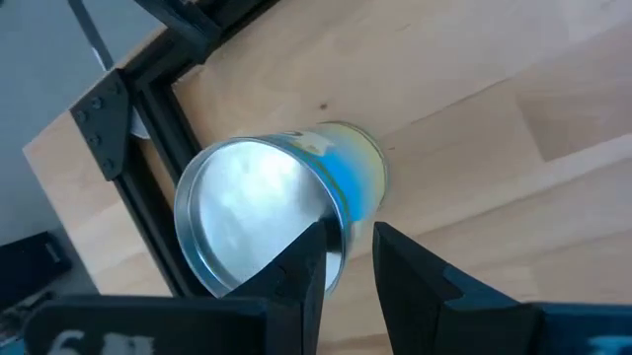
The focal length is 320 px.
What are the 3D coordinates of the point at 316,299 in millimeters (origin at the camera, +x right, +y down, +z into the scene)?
(-1, 28, 74)

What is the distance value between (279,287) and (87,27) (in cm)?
175.6

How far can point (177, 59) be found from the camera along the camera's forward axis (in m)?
0.206

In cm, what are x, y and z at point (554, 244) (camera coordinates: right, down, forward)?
(12.6, 3.4, 16.9)

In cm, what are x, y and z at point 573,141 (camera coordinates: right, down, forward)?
(12.5, -1.9, 15.6)

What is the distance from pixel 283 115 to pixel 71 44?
67.07 inches

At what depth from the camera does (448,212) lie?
183 mm

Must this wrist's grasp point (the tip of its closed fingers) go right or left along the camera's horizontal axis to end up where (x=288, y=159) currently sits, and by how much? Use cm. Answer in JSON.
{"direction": "left", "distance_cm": 2.0}

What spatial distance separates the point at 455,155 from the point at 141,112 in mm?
203

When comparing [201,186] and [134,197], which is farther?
[134,197]

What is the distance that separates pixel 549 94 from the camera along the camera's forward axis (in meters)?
0.154

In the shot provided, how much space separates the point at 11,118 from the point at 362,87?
2.235m

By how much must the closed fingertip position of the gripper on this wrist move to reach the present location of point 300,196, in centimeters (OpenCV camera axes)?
(-1.6, -1.4, 0.0)

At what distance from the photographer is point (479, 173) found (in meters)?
0.173

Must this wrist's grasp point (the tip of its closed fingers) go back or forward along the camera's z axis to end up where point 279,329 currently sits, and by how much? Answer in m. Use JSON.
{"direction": "back", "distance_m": 0.069}

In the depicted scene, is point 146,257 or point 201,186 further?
point 146,257

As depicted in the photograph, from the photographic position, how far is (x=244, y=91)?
0.208 metres

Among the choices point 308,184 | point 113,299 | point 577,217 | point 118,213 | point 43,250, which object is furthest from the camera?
point 43,250

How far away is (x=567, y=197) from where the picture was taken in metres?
0.162

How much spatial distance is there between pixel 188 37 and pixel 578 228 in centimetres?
23.5

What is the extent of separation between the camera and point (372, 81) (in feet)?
0.593

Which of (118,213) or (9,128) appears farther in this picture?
(9,128)

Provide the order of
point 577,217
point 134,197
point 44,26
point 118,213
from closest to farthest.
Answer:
point 577,217, point 134,197, point 118,213, point 44,26

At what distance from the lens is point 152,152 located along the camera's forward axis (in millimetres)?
241

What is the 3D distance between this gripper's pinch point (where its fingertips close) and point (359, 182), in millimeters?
31

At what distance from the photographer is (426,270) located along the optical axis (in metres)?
0.070

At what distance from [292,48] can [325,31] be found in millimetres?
22
